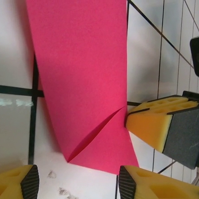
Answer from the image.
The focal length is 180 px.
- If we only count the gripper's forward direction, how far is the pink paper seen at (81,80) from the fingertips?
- About 4.8 cm.
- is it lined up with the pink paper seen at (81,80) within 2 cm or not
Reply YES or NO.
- NO.
